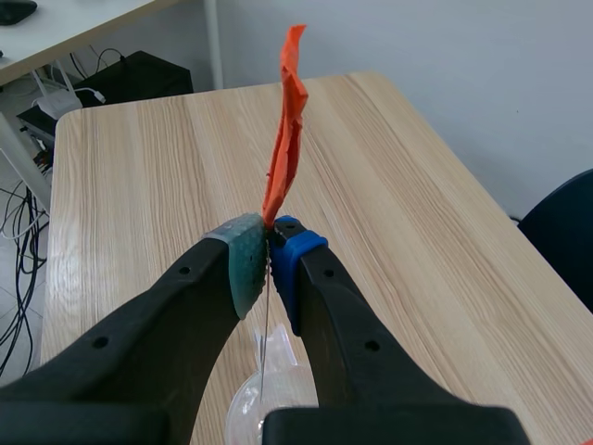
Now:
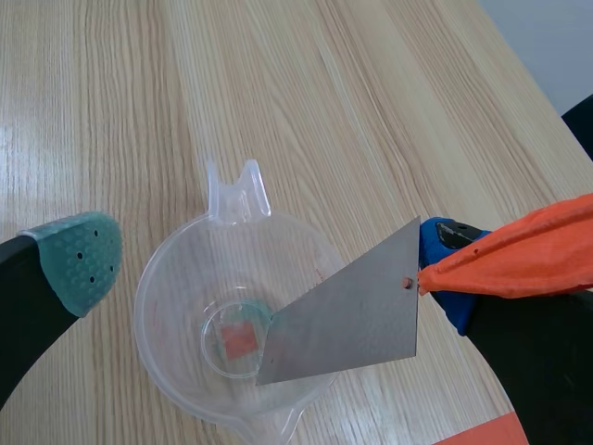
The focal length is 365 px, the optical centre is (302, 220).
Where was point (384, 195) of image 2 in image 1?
[380, 318]
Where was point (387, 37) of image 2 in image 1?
[371, 185]
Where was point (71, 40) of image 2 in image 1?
[151, 231]
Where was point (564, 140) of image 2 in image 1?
[522, 247]
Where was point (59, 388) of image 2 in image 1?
out of view
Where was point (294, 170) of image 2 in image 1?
hidden
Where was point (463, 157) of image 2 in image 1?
[439, 276]
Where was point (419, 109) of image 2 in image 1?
[401, 242]
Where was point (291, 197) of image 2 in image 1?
hidden
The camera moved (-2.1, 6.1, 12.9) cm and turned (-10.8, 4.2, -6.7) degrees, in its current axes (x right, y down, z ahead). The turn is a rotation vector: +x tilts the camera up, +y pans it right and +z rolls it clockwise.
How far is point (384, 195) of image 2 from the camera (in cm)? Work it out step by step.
Match in image 1: (380, 318)
Lens distortion: small
Without the rotation = (380, 318) rotated by (10.8, -4.2, 6.7) degrees = (343, 253)
Shift in y = 253 - 195 = 58 px
Pixels from centre = 253 - 220 = 33 px
Depth = (focal length * move down - pixels from centre * move ahead) / shift = (365 * 6.1 - 33 * 12.9) / 58 = (2226.5 - 425.7) / 58 = 1800.8 / 58 = 31.0 cm
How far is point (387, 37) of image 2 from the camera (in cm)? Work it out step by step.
Match in image 1: (371, 185)
Lens distortion: small
Without the rotation = (371, 185) rotated by (10.8, -4.2, 6.7) degrees = (353, 121)
Shift in y = 121 - 37 = 84 px
Pixels from centre = 121 - 220 = -99 px
Depth = (focal length * move down - pixels from centre * move ahead) / shift = (365 * 6.1 - (-99) * 12.9) / 84 = (2226.5 - (-1277.1)) / 84 = 3503.6 / 84 = 41.7 cm
